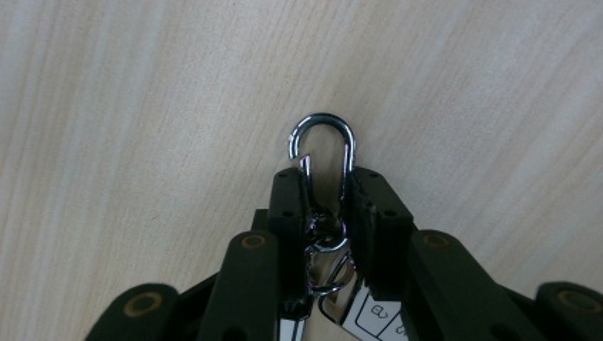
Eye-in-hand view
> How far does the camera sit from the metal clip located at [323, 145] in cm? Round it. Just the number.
9
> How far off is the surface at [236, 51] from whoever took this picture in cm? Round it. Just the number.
10
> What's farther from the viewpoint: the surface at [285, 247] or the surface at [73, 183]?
surface at [73, 183]
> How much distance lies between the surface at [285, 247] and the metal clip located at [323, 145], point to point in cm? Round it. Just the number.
4
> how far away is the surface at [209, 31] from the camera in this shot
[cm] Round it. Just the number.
9
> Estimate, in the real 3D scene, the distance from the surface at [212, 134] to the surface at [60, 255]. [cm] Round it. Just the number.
8
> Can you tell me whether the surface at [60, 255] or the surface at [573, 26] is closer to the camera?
surface at [573, 26]
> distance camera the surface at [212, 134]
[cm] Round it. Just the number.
10
